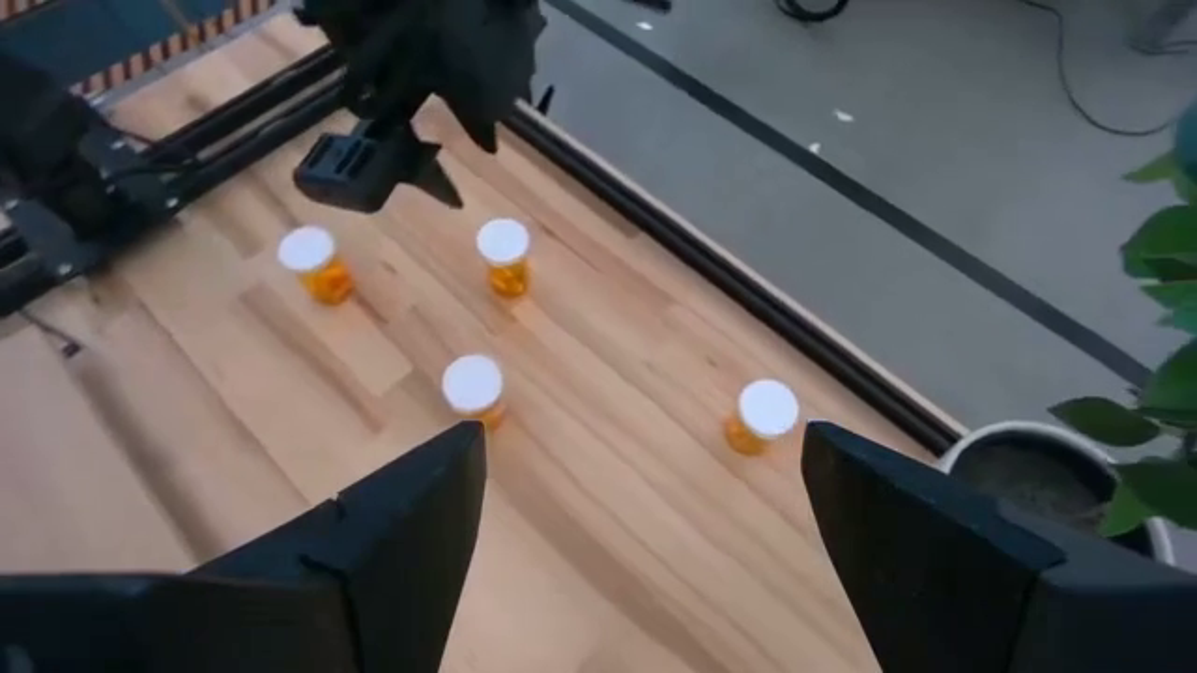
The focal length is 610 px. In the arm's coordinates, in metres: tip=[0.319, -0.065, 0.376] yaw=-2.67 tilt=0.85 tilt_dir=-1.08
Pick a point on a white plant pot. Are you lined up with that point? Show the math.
White plant pot: at (999, 429)
Spot straight below the gripper: (620, 609)
Offset right in the image ≈ 0.238 m
Offset up in the image ≈ 0.094 m
Image right, in the arm's axes = (cos(yaw), sin(yaw)) = (cos(-2.67), sin(-2.67)) = (-0.891, -0.454)
Image up, in the arm's axes = (-sin(yaw), cos(yaw)) = (0.454, -0.891)
Move = offset right × image right + offset up × image up = 0.238 × (-0.891, -0.454) + 0.094 × (0.454, -0.891) = (-0.169, -0.192) m
Target = tip + move = (0.319, -0.065) + (-0.169, -0.192) = (0.150, -0.257) m
Length of the move = √((-0.169)² + (-0.192)²) = 0.256 m
Lined up (within 0.02 m)? 0.256 ≥ 0.02, so no
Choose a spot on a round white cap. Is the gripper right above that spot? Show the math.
Round white cap: at (505, 242)
Spot straight below the gripper: (620, 609)
Offset right in the image ≈ -0.094 m
Offset up in the image ≈ 0.284 m
Image right, in the arm's axes = (cos(yaw), sin(yaw)) = (cos(-2.67), sin(-2.67)) = (-0.891, -0.454)
Image up, in the arm's axes = (-sin(yaw), cos(yaw)) = (0.454, -0.891)
Move = offset right × image right + offset up × image up = -0.094 × (-0.891, -0.454) + 0.284 × (0.454, -0.891) = (0.213, -0.210) m
Target = tip + move = (0.319, -0.065) + (0.213, -0.210) = (0.532, -0.275) m
Length of the move = √(0.213² + (-0.210)²) = 0.299 m
Lined up (within 0.02 m)? 0.299 ≥ 0.02, so no
